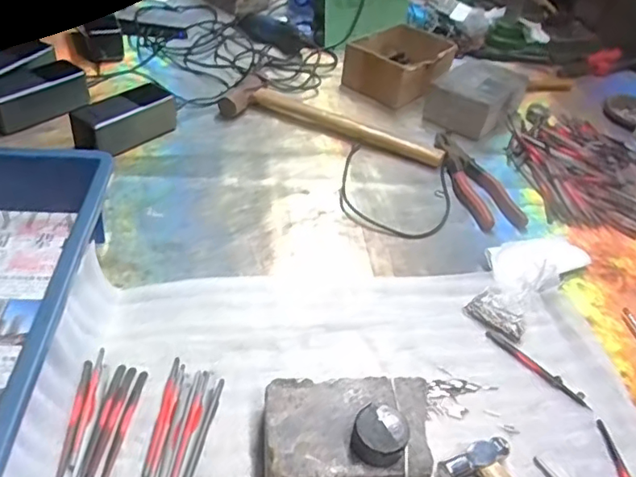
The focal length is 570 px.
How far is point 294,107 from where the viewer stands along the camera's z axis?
0.839 m

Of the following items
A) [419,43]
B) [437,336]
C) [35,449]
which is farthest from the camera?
[419,43]

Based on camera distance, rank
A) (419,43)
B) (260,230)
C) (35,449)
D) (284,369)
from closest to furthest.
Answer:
(35,449), (284,369), (260,230), (419,43)

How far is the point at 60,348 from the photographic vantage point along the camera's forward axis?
44.8cm

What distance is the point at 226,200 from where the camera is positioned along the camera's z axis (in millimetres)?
675

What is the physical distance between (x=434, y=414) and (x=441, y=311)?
121mm

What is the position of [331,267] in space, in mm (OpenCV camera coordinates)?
(14, 31, 602)

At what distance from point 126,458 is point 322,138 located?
1.648 ft

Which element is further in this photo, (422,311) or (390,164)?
(390,164)

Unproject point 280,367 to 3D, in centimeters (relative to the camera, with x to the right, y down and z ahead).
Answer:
(-3.3, 11.2, 49.3)

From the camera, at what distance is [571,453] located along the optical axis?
1.512 ft

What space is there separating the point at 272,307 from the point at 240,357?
68mm

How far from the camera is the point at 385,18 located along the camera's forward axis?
3.516 feet

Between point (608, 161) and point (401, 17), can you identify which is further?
point (401, 17)

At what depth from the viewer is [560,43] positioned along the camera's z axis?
1.223 metres

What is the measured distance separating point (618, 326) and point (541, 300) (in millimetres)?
79

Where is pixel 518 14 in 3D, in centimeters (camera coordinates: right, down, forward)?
(41.4, -46.2, 117.4)

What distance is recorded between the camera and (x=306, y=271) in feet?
1.950

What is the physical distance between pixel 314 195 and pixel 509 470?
1.223 feet

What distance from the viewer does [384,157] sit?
2.558 ft

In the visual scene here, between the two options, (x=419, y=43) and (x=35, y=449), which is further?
(x=419, y=43)

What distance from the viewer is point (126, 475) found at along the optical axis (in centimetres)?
41.0

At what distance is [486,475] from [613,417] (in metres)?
0.145
